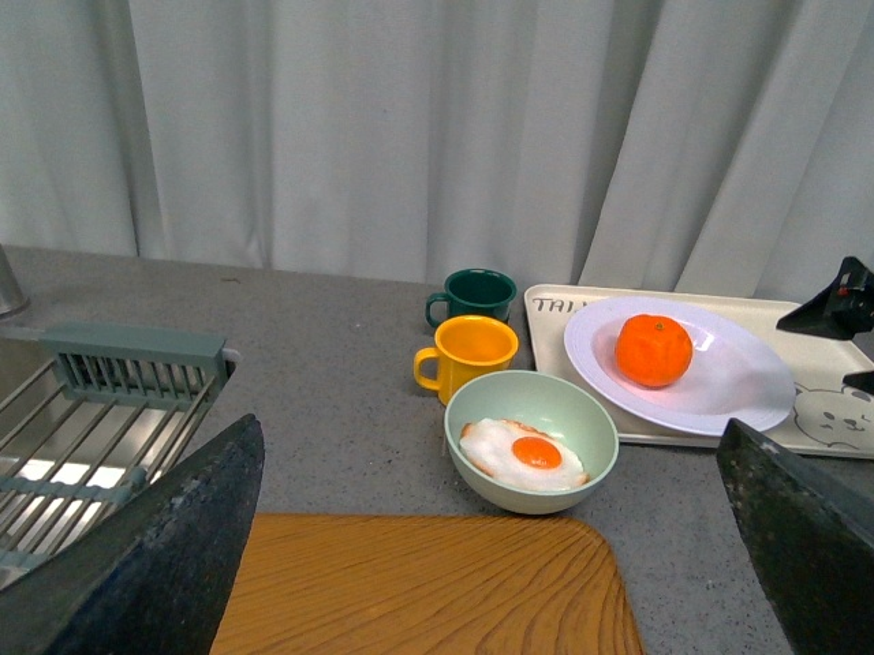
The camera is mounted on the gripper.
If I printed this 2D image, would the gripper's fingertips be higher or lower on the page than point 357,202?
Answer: Lower
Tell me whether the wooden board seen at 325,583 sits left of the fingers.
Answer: Yes
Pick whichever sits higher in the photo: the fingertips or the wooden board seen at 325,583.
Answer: The fingertips
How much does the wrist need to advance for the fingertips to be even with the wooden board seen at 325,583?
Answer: Roughly 146 mm
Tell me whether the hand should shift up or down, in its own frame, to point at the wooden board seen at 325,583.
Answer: Down
